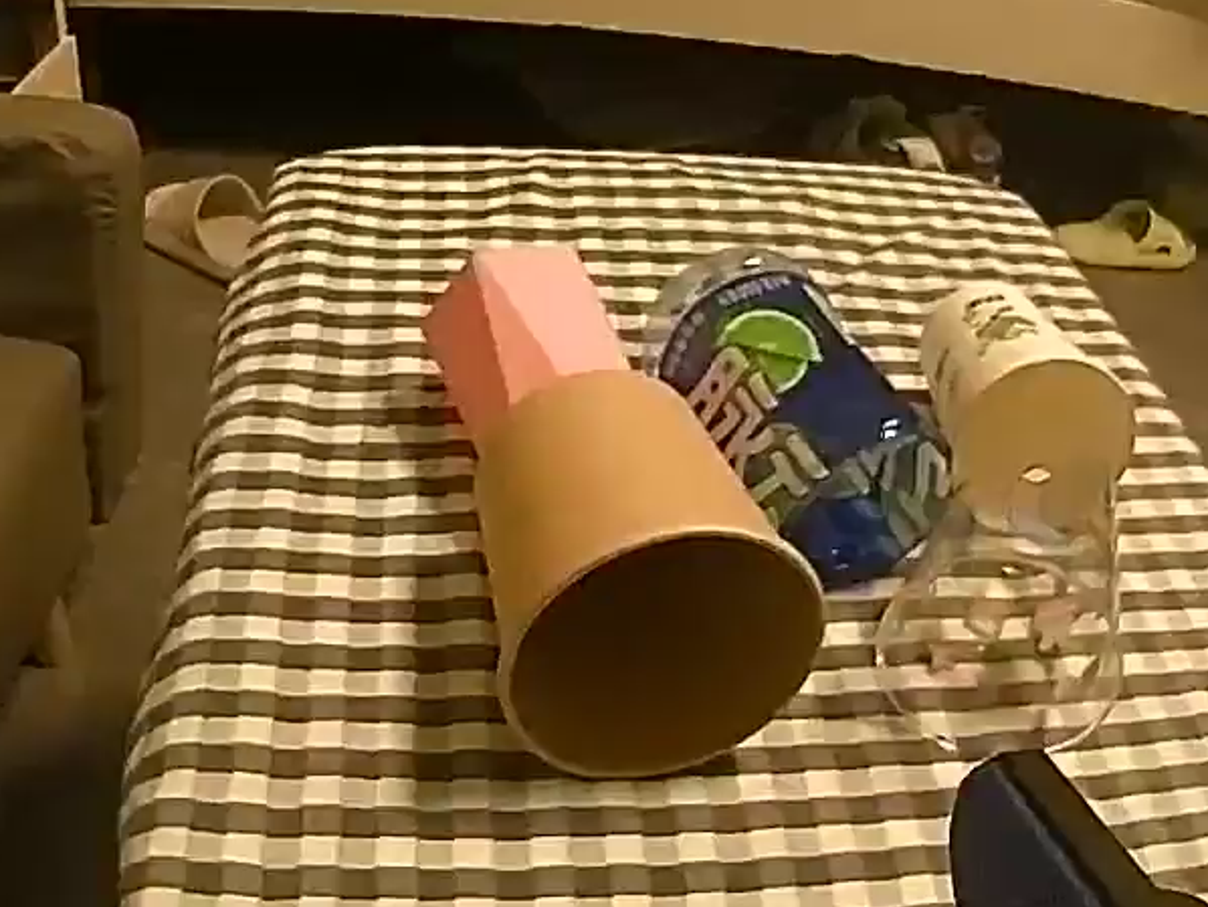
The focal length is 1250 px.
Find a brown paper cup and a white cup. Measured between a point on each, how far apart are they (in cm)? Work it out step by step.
Brown paper cup: pixel (659, 621), depth ≈ 35.5 cm
White cup: pixel (1041, 429), depth ≈ 38.8 cm
Gap across the image ≈ 15.1 cm
Depth gap = 38.8 − 35.5 = 3.3 cm
Distance = √(gap across the image² + depth gap²) = √(15.1² + 3.3²) = 15.5 cm
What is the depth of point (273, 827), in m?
0.317
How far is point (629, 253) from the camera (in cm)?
54.6
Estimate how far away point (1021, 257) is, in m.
0.564
